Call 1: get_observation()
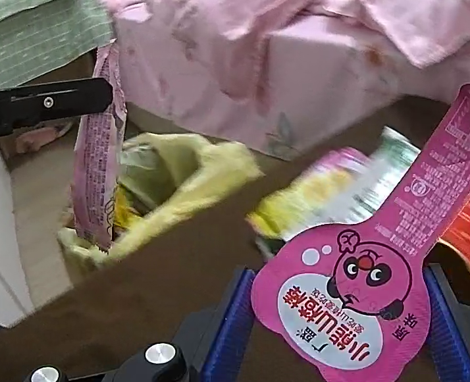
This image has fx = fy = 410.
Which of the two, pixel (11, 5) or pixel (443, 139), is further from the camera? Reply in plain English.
pixel (11, 5)
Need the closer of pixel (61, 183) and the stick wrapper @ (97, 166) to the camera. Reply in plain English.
Going with the stick wrapper @ (97, 166).
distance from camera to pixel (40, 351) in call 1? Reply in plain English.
I'd estimate 26.9 cm.
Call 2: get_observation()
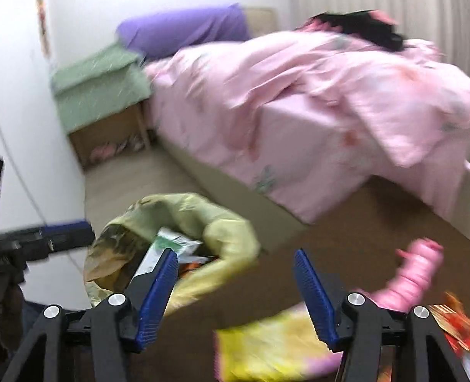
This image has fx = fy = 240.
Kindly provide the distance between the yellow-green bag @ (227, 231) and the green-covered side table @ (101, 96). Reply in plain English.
Around 155.7 cm, point to point.
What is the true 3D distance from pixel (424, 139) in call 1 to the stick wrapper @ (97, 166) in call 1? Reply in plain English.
Just about 33.6 cm.
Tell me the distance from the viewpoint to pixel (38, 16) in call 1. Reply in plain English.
The camera is 151.5 cm from pixel (38, 16) in call 1.
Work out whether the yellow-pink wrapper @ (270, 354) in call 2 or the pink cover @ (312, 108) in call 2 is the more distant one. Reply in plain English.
The pink cover is the more distant one.
